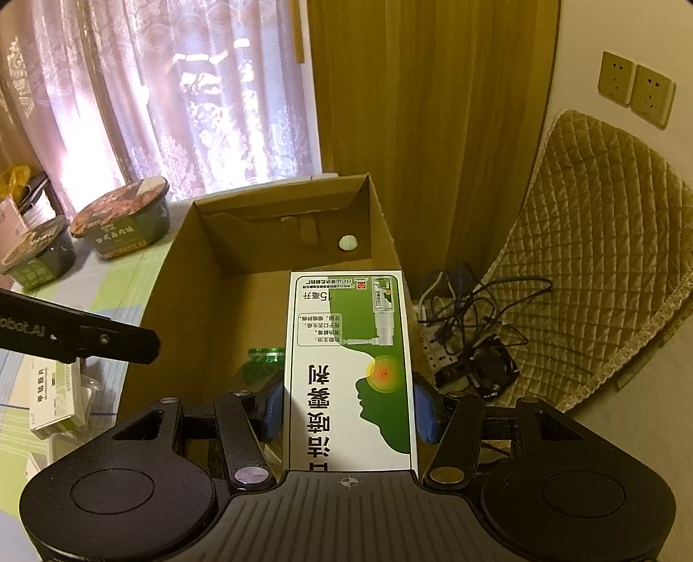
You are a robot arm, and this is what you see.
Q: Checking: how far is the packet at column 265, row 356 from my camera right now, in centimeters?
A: It's 34.5 centimeters away.
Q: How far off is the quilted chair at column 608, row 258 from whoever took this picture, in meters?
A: Maybe 0.423 meters.
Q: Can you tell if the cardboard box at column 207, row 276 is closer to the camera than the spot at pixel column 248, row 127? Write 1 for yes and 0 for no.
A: 1
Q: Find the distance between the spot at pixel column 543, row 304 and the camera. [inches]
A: Roughly 23.9 inches from the viewpoint.
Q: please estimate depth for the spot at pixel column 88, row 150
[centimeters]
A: Approximately 110.0 centimeters.
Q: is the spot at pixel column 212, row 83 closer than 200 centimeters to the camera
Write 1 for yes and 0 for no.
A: 1
